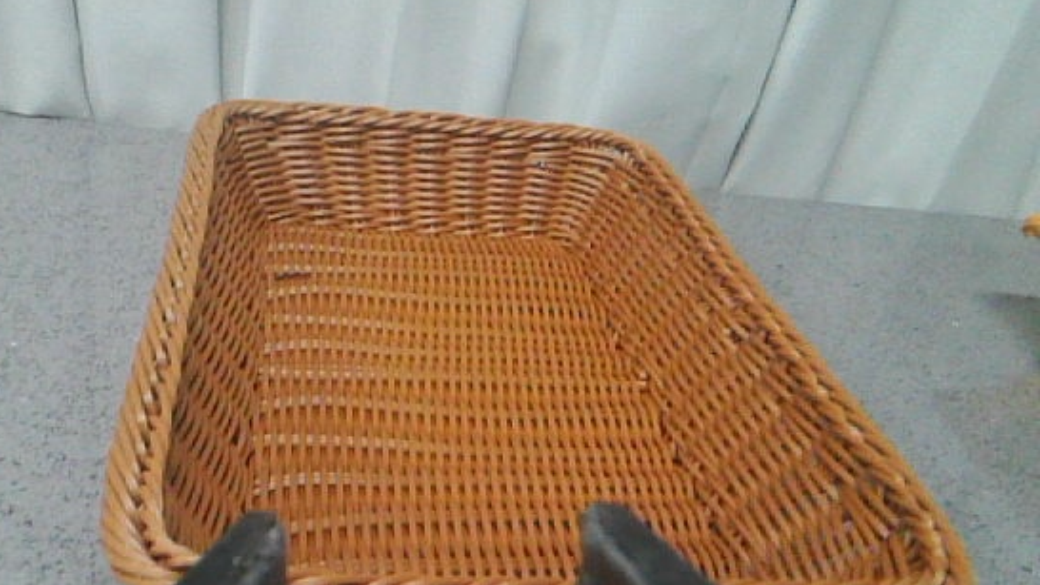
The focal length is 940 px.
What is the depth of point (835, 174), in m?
0.691
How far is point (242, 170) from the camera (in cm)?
47.8
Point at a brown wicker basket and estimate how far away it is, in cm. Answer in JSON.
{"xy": [437, 332], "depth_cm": 43.5}
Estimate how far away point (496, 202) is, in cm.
52.1
